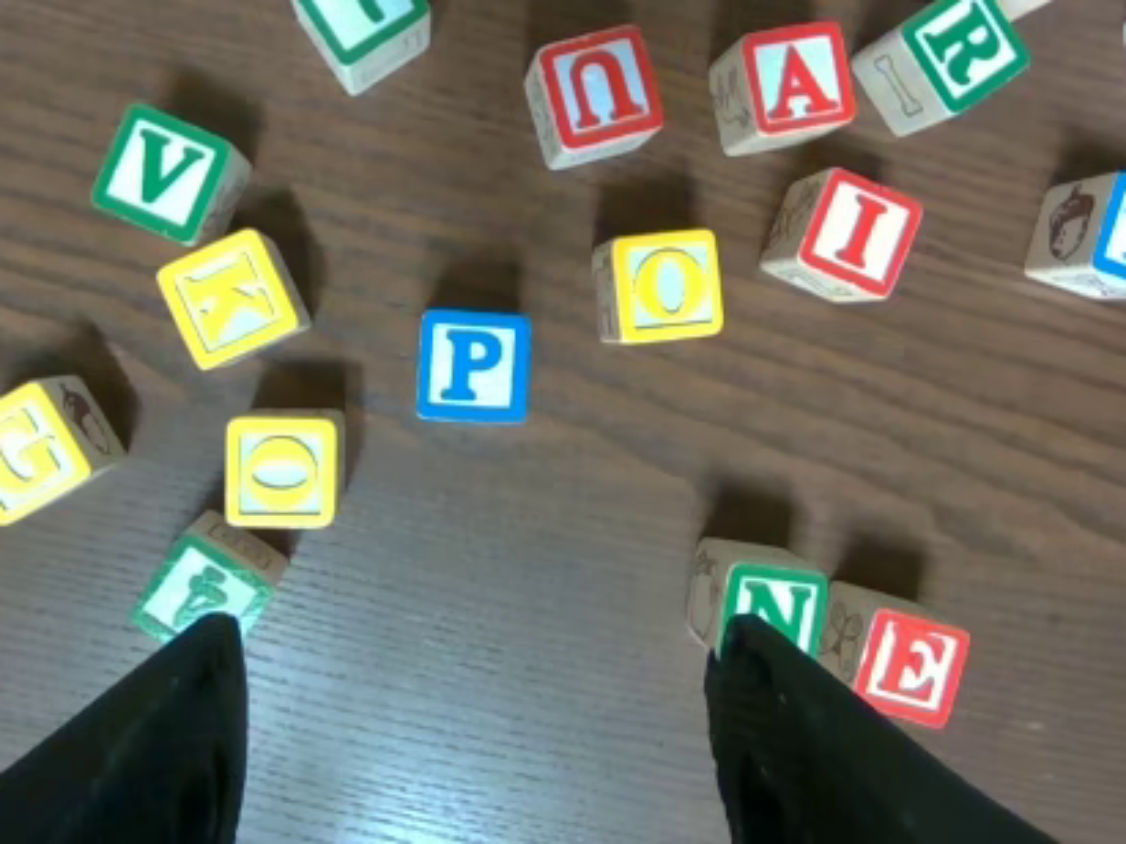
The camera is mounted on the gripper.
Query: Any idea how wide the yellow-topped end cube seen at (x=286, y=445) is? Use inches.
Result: approx. 1.2 in
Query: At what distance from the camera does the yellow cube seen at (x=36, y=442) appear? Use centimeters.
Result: approx. 23.9 cm
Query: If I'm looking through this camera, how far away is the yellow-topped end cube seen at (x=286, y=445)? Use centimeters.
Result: approx. 24.3 cm
